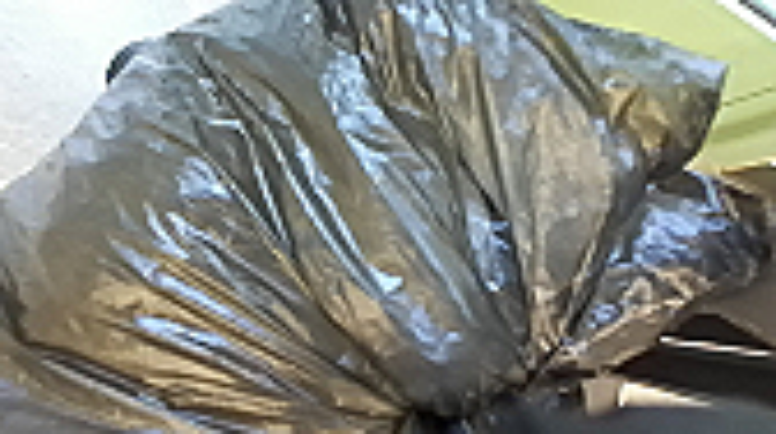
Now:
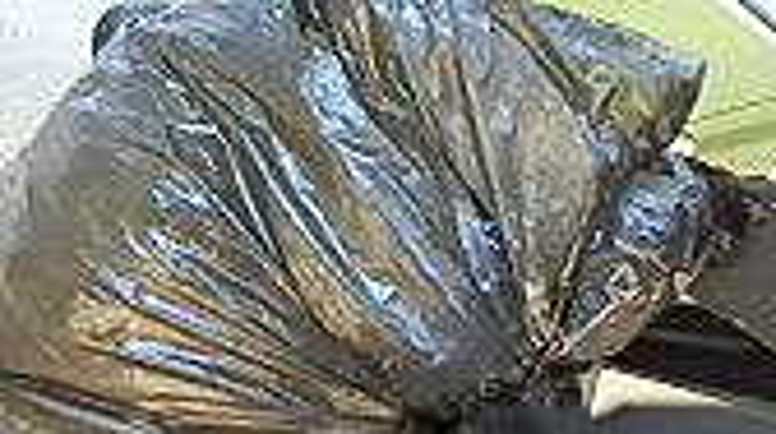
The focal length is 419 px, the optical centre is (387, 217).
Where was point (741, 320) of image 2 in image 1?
out of view
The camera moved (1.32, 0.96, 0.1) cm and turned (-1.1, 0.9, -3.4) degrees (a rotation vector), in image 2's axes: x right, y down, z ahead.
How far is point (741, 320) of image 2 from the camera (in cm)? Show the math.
In image 1: out of view, so can't triangulate
Depth by eye ≈ 14.7 cm
